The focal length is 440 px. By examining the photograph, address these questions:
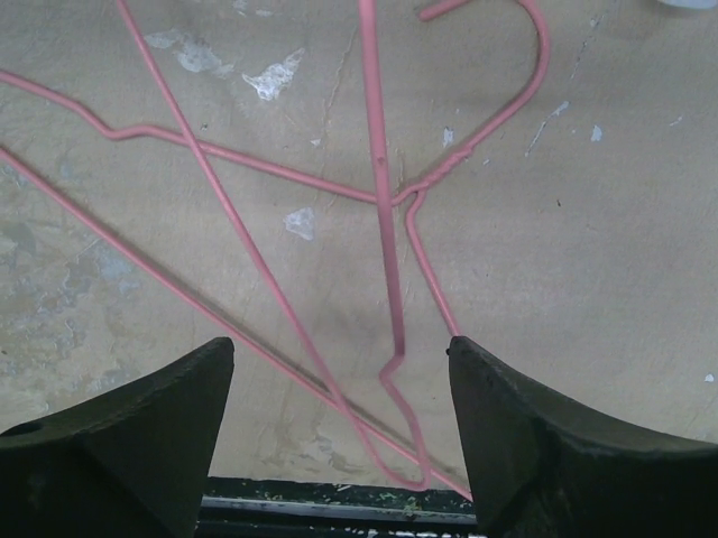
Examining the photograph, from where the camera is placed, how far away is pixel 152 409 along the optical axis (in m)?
0.09

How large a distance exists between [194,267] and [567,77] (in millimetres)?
211

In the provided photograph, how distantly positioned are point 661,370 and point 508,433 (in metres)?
0.22

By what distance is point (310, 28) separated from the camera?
0.20m

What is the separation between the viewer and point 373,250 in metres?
0.23

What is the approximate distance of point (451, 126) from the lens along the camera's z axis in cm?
21.0

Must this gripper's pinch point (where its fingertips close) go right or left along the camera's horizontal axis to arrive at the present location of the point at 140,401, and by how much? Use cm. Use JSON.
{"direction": "left", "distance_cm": 3.7}

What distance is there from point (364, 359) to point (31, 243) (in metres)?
0.20

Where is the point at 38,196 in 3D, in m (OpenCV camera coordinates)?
(-0.173, -0.040, 0.229)

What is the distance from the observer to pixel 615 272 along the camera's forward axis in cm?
23.4

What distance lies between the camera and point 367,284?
241 mm

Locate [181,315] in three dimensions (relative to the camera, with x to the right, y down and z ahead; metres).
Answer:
(-0.106, 0.025, 0.251)

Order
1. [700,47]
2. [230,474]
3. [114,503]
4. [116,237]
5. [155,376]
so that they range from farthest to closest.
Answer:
[230,474], [116,237], [700,47], [155,376], [114,503]

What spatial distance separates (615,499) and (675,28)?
22.2 centimetres

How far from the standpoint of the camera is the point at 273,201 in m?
0.23

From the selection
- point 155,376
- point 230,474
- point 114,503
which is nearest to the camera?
point 114,503

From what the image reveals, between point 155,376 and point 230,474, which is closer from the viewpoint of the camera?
point 155,376

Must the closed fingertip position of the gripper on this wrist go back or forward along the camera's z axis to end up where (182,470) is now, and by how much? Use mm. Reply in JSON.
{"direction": "back", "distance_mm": 44}

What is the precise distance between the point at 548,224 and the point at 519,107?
0.06m

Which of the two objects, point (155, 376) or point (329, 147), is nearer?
point (155, 376)

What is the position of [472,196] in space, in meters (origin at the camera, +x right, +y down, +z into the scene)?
(0.055, -0.039, 0.222)

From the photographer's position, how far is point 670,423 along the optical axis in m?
0.27

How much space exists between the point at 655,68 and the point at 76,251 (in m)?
0.31

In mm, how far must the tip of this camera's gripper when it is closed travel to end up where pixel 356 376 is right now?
120

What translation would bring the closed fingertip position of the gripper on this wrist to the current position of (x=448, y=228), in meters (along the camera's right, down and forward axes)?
(0.052, -0.048, 0.080)

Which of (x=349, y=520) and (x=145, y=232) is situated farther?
(x=349, y=520)

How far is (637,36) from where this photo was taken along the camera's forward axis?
7.64 inches
